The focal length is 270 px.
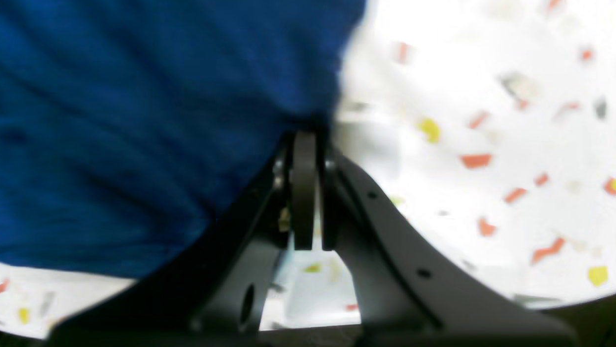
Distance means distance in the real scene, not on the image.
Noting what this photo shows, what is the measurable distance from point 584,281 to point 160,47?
8.99 inches

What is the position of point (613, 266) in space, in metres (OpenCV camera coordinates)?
(0.154, 0.047, 0.131)

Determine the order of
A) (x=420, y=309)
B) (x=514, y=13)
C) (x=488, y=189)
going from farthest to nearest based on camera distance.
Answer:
(x=488, y=189), (x=514, y=13), (x=420, y=309)

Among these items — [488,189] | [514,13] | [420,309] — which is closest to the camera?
[420,309]

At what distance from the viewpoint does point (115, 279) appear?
14.6 cm

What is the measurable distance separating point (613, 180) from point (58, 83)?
24.6 centimetres

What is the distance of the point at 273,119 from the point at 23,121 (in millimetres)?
112

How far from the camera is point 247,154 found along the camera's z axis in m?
0.123

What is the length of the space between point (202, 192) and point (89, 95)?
0.062 meters

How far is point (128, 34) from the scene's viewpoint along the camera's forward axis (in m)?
0.108

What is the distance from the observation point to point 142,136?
12.3cm

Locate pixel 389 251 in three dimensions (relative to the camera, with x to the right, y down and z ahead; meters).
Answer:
(0.019, 0.018, 0.061)

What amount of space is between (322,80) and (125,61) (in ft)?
0.265

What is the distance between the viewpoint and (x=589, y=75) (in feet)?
0.340

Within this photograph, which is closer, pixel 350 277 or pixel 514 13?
pixel 514 13

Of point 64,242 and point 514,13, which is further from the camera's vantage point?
point 64,242

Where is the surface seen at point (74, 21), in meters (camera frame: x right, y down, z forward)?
(-0.092, -0.060, 0.106)

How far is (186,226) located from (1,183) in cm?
8.8

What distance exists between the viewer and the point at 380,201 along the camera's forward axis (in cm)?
7.8

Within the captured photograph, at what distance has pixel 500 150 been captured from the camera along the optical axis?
0.378 ft

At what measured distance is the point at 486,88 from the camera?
10.7 centimetres

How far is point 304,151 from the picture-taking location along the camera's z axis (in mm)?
94

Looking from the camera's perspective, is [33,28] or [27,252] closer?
[33,28]
